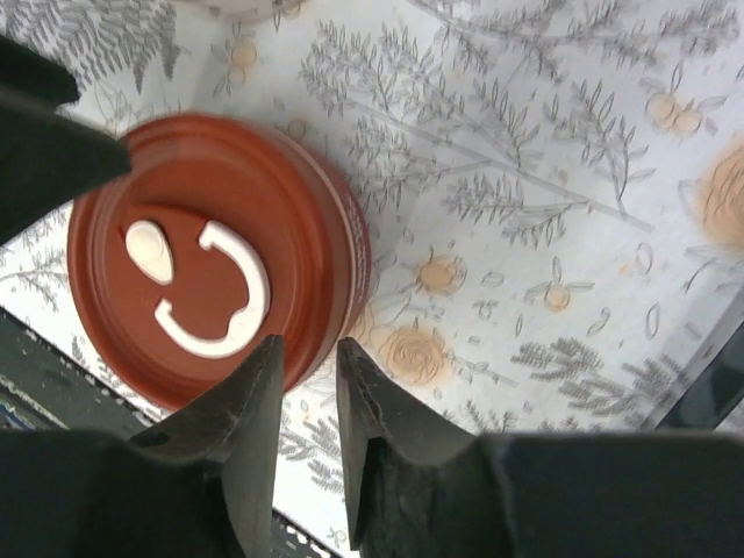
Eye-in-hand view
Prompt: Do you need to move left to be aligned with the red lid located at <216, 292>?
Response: Yes

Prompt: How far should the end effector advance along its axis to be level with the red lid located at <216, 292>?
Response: Roughly 29 mm

